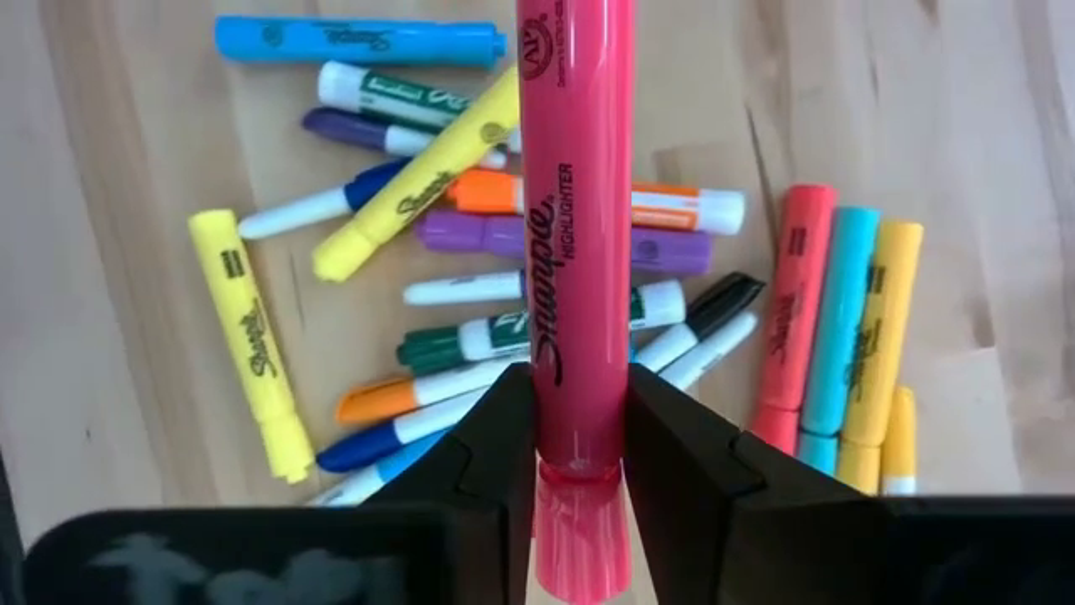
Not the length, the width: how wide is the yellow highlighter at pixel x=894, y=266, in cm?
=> It's about 1.6 cm across.
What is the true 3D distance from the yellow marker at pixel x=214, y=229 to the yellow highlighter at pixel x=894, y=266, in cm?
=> 28.0 cm
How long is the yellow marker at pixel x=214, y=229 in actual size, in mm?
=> Roughly 120 mm at its longest.
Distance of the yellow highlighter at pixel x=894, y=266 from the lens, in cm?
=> About 21.9 cm from the camera.
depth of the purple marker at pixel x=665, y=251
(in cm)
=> 22.2 cm.
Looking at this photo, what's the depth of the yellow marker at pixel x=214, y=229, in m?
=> Approximately 0.227 m.
